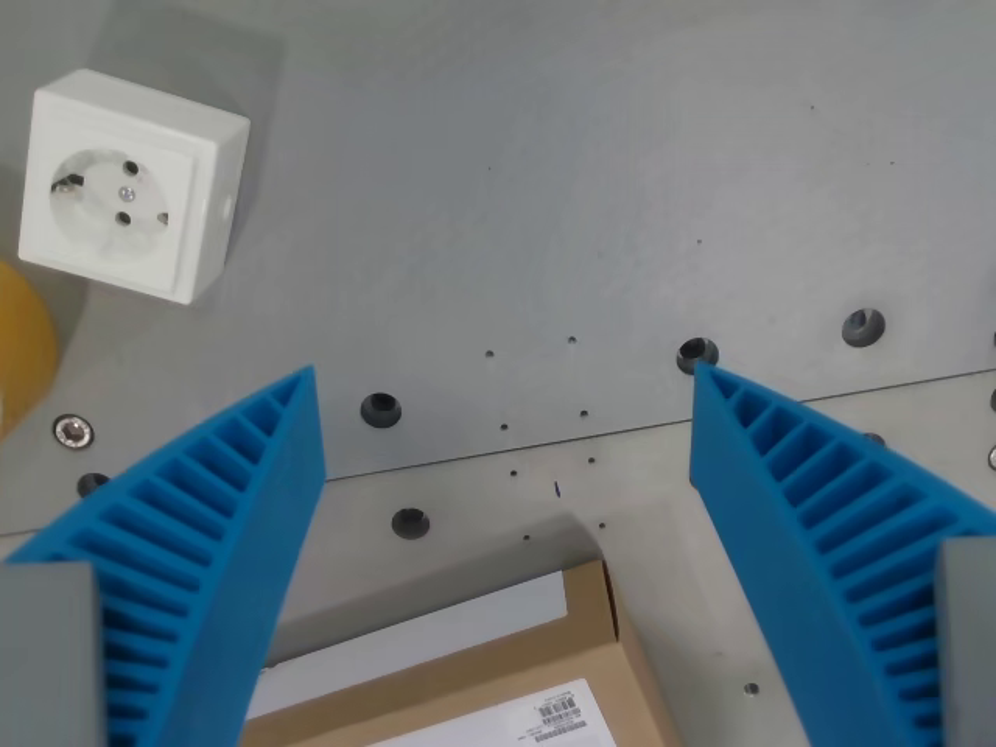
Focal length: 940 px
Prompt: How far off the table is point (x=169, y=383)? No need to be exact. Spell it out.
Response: Zero millimetres.

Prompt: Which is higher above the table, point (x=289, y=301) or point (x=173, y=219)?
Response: Point (x=173, y=219).

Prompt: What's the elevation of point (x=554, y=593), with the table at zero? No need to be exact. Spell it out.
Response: Nineteen millimetres.

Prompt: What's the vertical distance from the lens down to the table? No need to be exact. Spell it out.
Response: Three hundred seventy millimetres.

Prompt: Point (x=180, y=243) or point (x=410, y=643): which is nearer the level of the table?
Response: Point (x=410, y=643).

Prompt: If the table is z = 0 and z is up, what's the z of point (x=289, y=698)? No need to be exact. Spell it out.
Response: Thirty-four millimetres.

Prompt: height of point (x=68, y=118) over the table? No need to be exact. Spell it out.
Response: Forty-seven millimetres.

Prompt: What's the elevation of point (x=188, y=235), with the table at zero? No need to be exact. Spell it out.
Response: Forty-seven millimetres.

